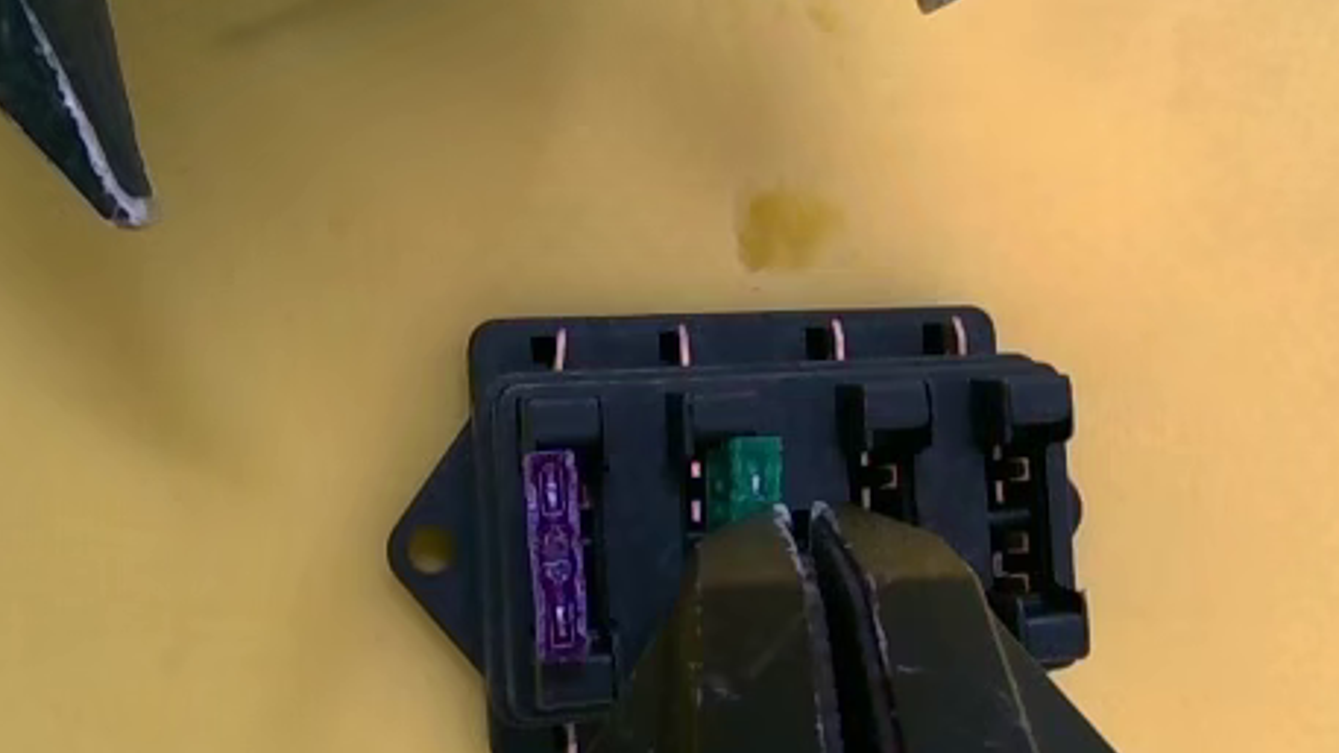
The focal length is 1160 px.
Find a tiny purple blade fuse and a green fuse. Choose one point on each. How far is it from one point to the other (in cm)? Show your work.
Tiny purple blade fuse: pixel (549, 470), depth ~ 12.2 cm
Green fuse: pixel (745, 467), depth ~ 12.5 cm
Difference in the image plane ~ 2.1 cm
Depth difference = 12.5 - 12.2 = 0.3 cm
Total distance = sqrt(difference in the image plane**2 + depth difference**2) = sqrt(2.1**2 + 0.3**2) = 2.1 cm
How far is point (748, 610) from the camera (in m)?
0.07
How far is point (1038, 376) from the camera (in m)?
0.13
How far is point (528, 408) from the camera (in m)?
0.12
